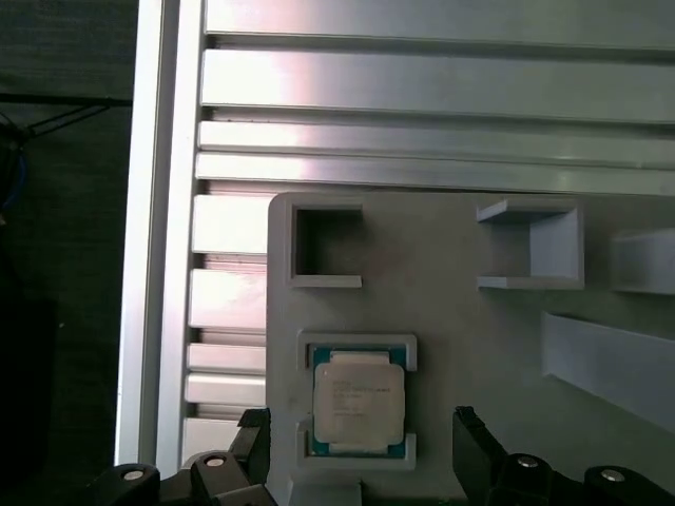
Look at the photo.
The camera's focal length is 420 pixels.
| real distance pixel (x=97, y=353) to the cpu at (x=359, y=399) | 108.5 cm |
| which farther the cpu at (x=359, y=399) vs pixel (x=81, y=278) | Pixel (x=81, y=278) |
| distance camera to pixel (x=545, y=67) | 22.3 cm |
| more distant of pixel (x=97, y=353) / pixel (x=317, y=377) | Pixel (x=97, y=353) |
